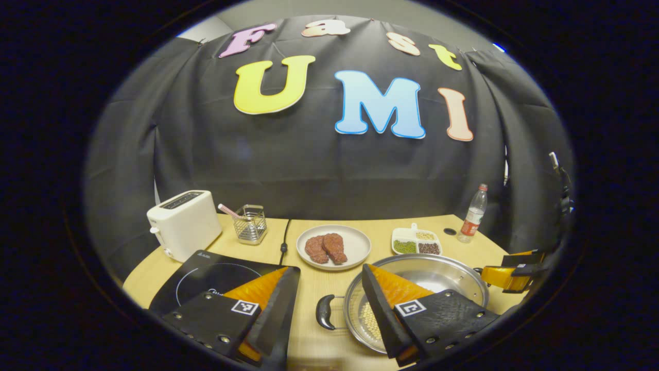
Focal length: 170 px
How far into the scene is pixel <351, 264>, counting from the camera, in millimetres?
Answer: 364 millimetres
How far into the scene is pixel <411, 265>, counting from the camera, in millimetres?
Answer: 299 millimetres
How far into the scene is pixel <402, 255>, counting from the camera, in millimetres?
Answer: 313 millimetres
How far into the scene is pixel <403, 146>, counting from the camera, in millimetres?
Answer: 608 millimetres
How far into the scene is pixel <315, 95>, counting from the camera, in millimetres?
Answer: 535 millimetres
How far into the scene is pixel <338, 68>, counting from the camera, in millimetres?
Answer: 506 millimetres
